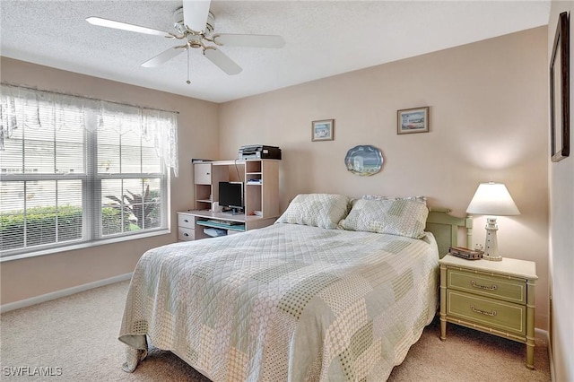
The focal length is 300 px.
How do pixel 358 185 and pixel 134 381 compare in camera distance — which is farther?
pixel 358 185

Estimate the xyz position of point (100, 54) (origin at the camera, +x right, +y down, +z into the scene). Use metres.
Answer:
(-1.78, -1.30, 2.88)

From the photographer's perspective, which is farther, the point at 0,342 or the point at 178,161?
the point at 178,161

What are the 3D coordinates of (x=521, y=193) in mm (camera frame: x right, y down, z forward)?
(1933, 18, 2488)

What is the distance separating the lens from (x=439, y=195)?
9.50 ft

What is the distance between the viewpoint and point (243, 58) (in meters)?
3.04

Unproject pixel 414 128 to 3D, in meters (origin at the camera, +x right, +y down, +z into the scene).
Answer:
(1.28, -0.62, 3.02)

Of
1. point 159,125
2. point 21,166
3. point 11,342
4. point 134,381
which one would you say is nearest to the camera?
point 134,381

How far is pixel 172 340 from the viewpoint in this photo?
182 cm

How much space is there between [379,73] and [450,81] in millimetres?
714

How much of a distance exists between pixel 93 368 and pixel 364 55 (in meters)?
3.39

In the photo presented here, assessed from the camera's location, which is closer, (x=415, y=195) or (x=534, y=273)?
(x=534, y=273)

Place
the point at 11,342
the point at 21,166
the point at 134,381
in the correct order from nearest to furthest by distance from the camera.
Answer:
the point at 134,381, the point at 11,342, the point at 21,166

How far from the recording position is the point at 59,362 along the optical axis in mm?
2105

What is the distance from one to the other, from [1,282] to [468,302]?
4.18 m

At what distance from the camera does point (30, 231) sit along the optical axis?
10.4 feet

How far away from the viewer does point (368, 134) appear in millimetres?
3338

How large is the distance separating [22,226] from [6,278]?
0.52 metres

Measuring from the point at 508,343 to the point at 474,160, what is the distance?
4.92 feet

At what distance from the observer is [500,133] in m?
2.57

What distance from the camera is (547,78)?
2.36m

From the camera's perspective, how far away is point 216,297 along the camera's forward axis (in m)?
1.59

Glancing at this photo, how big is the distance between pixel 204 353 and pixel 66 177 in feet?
9.42
